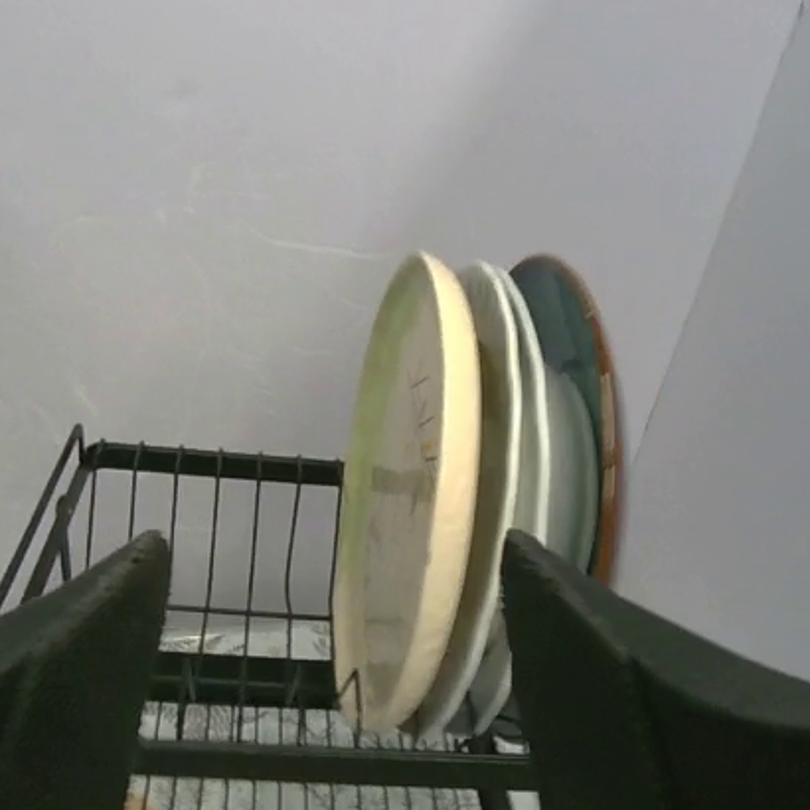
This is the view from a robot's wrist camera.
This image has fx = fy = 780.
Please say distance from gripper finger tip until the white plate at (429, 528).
10.6cm away.

